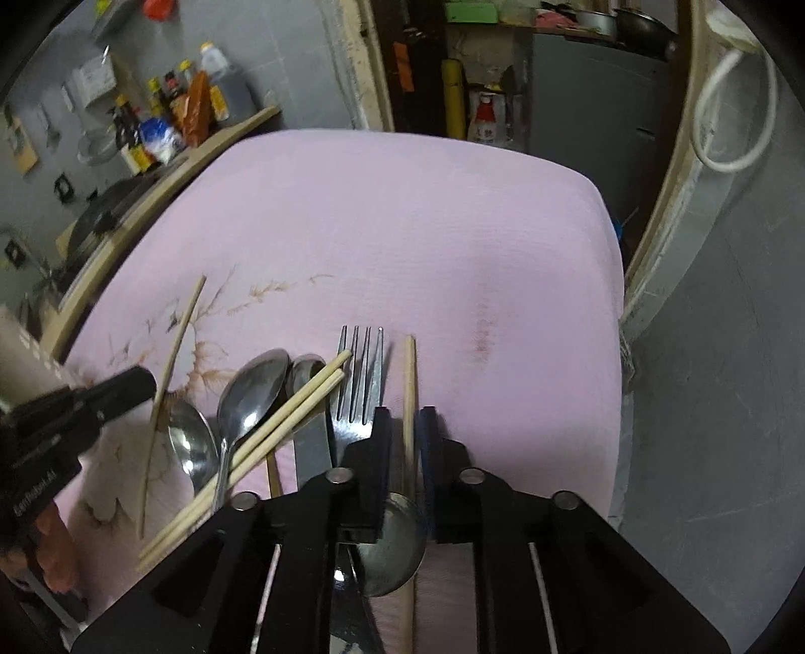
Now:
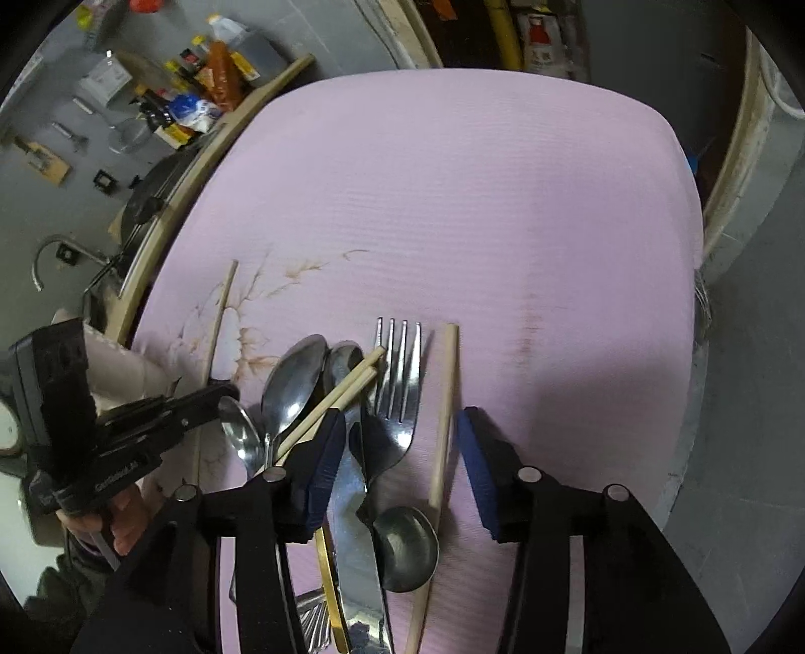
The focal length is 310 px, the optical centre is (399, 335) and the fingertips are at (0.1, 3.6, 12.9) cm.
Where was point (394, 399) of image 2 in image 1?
[356, 403]
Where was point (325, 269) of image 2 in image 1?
[290, 290]
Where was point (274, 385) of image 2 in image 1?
[232, 395]
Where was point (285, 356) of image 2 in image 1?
[243, 369]
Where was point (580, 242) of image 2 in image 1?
[521, 275]
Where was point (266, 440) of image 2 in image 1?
[223, 448]
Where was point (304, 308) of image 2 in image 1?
[266, 325]
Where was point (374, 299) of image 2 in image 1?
[337, 318]
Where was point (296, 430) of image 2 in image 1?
[252, 438]
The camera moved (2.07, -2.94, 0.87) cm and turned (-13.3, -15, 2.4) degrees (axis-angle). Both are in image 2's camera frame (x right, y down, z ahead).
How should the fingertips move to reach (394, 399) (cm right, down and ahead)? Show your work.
Match in image 1: (356, 403)
Lens distortion: small
Without the rotation = (356, 403) rotated by (13.3, 15, -2.4) degrees = (439, 330)
Parallax in y = 330 - 399 = -69 px
Pixels from centre = 330 - 335 = -5 px
Depth = (focal length * move down - pixels from centre * move ahead) / parallax = (310 * (-2.94) - (-5) * 0.87) / (-69) = (-911.4 - (-4.35)) / (-69) = -907.05 / (-69) = 13.1 cm
Right of the camera = (x - centre x) * depth / focal length = (394 - 399) * 13.1 / 310 = -0.2 cm
Down from the camera = (y - centre y) * depth / focal length = (399 - 335) * 13.1 / 310 = 2.7 cm
Offset = (right, down, depth) - fingertips = (-0.2, 2.7, 13.1) - (0.1, 3.6, 12.9) = (-0.3, -0.9, 0.2) cm
Is that point where the fingertips would close? yes
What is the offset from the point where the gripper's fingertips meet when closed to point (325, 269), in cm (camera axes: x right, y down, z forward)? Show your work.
Match in image 1: (290, 290)
Lens distortion: small
Without the rotation = (290, 290) rotated by (13.3, 15, -2.4) degrees = (369, 220)
Parallax in y = 220 - 269 = -49 px
Pixels from centre = 220 - 335 = -115 px
Depth = (focal length * move down - pixels from centre * move ahead) / parallax = (310 * (-2.94) - (-115) * 0.87) / (-49) = (-911.4 - (-100.05)) / (-49) = -811.35 / (-49) = 16.6 cm
Right of the camera ~ -4.1 cm
Down from the camera ~ -3.7 cm
Offset = (right, down, depth) - fingertips = (-4.1, -3.7, 16.6) - (0.1, 3.6, 12.9) = (-4.2, -7.3, 3.7) cm
Is that point where the fingertips would close? no
